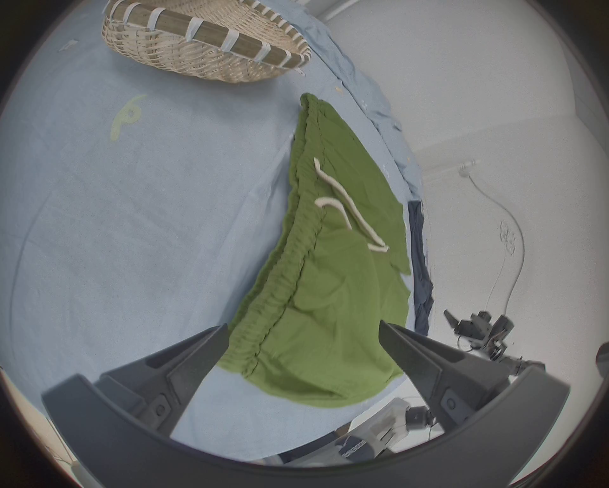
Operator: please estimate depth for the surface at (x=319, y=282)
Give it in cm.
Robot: about 14.6cm
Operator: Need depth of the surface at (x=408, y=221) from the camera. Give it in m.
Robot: about 0.608m
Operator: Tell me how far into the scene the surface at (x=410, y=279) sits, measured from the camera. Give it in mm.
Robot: about 514mm
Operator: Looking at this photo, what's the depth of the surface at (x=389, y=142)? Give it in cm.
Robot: about 59.4cm
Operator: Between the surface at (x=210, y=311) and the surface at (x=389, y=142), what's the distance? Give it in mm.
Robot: about 821mm
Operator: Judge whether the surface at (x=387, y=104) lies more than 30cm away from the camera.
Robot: yes
